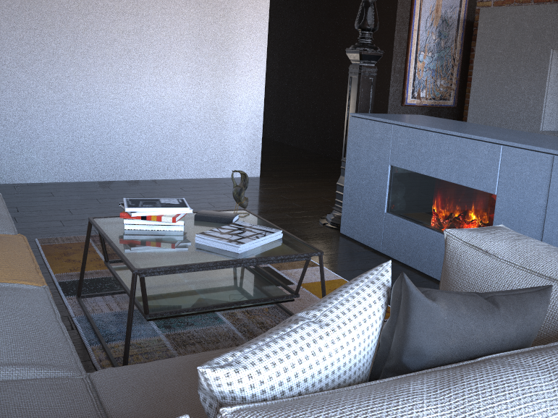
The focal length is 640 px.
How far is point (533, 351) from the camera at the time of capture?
119cm

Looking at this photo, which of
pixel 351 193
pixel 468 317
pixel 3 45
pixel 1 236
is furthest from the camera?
pixel 3 45

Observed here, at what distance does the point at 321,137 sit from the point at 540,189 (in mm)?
5469

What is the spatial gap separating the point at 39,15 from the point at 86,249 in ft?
10.1

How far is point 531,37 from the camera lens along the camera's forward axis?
5654 mm

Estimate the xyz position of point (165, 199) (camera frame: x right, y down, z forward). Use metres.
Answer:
(-0.50, -0.04, 2.88)

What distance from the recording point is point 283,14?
9.01 meters

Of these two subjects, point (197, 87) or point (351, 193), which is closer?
point (351, 193)

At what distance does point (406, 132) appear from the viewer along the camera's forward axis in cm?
372

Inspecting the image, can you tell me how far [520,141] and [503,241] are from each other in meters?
1.34

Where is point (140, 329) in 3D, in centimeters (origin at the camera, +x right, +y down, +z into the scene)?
(-57, 50, 272)

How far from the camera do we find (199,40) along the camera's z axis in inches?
230

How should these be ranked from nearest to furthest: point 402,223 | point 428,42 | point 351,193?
1. point 402,223
2. point 351,193
3. point 428,42

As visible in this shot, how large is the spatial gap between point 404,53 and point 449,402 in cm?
635

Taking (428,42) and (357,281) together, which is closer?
(357,281)

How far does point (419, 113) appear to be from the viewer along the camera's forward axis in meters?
7.16

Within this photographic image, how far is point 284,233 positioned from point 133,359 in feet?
2.67

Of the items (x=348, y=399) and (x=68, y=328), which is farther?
(x=68, y=328)

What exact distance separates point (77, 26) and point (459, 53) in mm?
4154

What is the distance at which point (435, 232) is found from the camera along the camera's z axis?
3537 millimetres

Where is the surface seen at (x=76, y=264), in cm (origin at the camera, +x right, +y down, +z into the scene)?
(-107, 29, 348)

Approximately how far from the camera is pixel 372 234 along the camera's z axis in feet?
13.4

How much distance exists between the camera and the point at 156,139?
5.88 m
